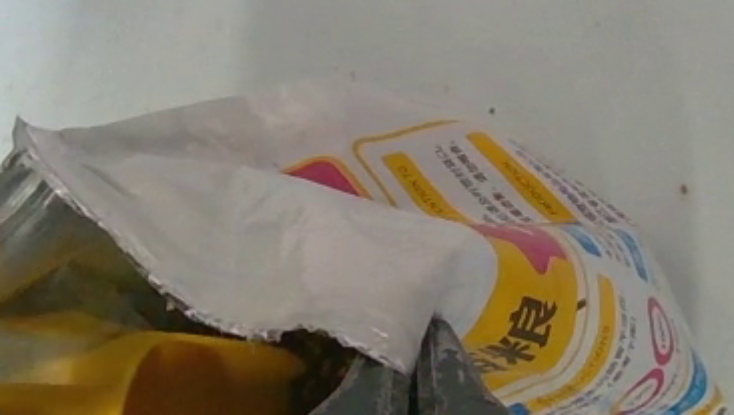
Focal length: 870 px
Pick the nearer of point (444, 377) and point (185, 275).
point (444, 377)

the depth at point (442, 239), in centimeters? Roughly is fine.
approx. 16 centimeters

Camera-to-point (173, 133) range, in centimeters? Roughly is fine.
approx. 19 centimeters

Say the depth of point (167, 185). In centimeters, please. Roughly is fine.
approx. 17 centimeters

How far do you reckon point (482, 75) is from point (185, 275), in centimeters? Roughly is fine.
approx. 40 centimeters

